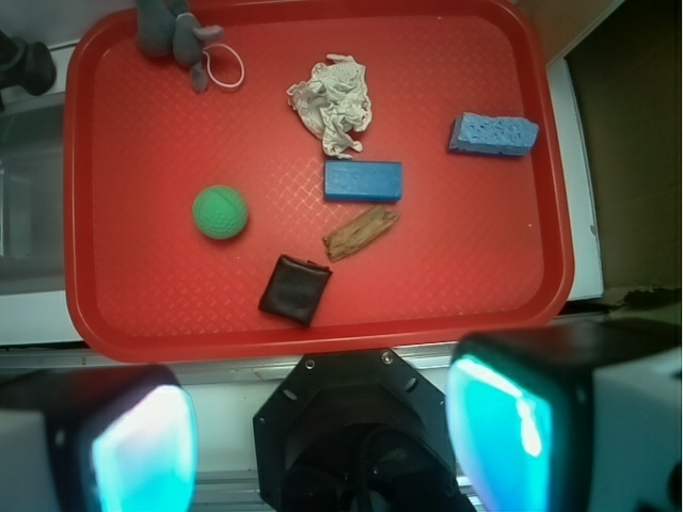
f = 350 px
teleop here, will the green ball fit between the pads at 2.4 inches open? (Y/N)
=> Y
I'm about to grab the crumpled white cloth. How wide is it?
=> 2 inches or so.
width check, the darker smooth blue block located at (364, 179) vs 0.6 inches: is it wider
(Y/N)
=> Y
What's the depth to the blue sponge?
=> I'd estimate 11 inches.
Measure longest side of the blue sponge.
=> Around 3 inches long.
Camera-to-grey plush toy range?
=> Roughly 11 inches from the viewpoint.
